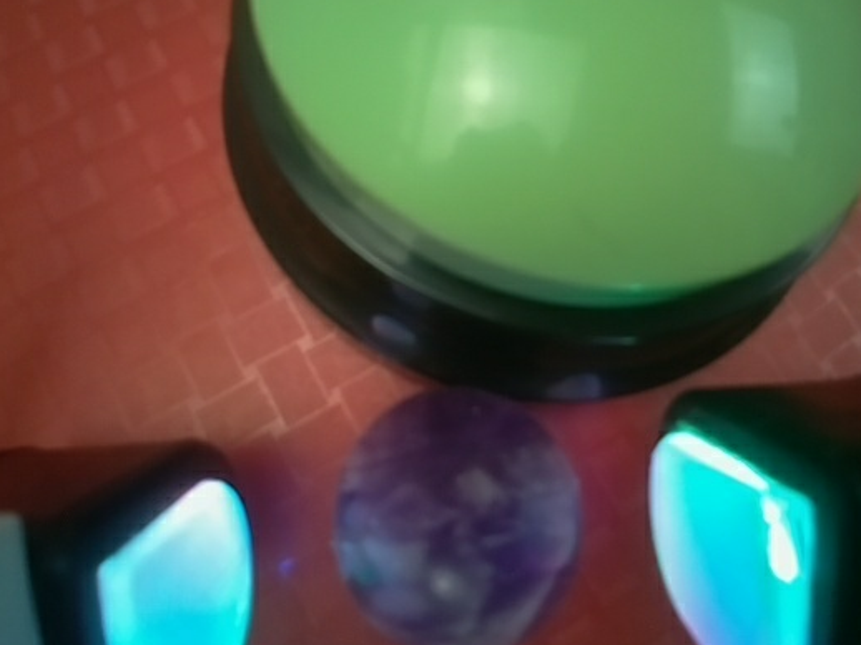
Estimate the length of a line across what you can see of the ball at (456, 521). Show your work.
Physical size ≈ 2.3 cm
Edge pixels: (356, 450), (556, 591)
Size in the image = √((556 - 356)² + (591 - 450)²) = 245 px
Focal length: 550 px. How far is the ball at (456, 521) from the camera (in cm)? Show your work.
Depth = focal length · physical size / size in the image = 550 · 2.3 / 245 = 5.2 cm
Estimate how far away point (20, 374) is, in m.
0.072
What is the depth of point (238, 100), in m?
0.068
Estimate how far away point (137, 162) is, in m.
0.081
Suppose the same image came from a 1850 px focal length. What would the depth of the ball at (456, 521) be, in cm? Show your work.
Depth = focal length · physical size / size in the image = 1850 · 2.3 / 245 = 17.4 cm
